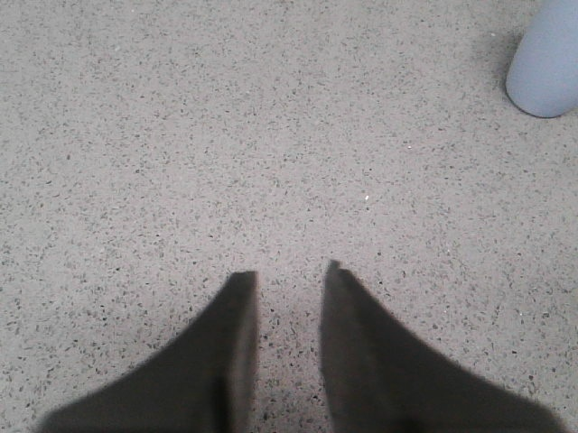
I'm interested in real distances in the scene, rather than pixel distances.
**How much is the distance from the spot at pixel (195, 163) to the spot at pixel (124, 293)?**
Around 0.099 metres.

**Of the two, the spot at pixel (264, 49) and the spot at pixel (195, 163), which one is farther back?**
Probably the spot at pixel (264, 49).

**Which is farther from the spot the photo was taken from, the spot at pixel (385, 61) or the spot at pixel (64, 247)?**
The spot at pixel (385, 61) lies farther out.

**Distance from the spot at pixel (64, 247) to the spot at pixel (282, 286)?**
0.138 metres

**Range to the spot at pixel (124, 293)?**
Looks like 0.269 metres.

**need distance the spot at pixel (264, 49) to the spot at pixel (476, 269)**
It's about 0.236 metres.

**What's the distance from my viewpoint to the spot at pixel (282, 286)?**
Looks like 0.278 metres.

